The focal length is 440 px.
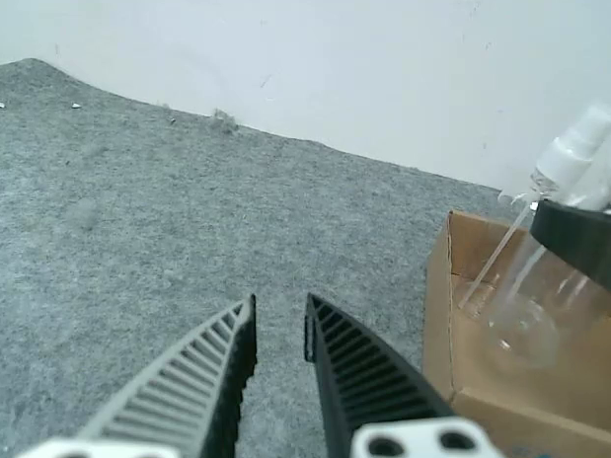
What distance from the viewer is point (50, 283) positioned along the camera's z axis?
272mm

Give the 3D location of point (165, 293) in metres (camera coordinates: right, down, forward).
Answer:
(-0.088, 0.040, 0.279)

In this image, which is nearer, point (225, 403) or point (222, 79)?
point (225, 403)

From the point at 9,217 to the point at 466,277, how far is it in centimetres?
32.4

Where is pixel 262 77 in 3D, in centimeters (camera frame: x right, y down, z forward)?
(-4.4, -15.2, 44.9)

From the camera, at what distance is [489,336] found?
290 millimetres

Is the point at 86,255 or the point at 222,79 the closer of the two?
the point at 86,255

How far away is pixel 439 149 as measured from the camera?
44.8 centimetres

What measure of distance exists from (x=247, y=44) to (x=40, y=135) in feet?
0.681

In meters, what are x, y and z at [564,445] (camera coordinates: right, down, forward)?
(0.110, 0.092, 0.188)

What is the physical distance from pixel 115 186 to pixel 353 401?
32.9 cm

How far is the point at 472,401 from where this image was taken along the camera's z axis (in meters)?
0.192

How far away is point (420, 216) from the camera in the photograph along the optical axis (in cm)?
39.2

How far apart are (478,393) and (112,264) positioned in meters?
0.230

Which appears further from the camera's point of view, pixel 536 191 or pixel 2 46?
pixel 2 46

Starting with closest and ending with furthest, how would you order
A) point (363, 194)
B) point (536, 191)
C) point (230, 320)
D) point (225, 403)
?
1. point (225, 403)
2. point (230, 320)
3. point (536, 191)
4. point (363, 194)

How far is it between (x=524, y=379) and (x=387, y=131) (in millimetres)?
268

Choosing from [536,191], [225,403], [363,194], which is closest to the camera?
[225,403]

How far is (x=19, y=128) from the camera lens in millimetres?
409

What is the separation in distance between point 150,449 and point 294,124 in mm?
425

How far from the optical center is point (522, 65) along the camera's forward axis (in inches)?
15.38

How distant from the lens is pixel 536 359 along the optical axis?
27.8 cm

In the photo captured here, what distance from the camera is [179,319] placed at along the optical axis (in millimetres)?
263
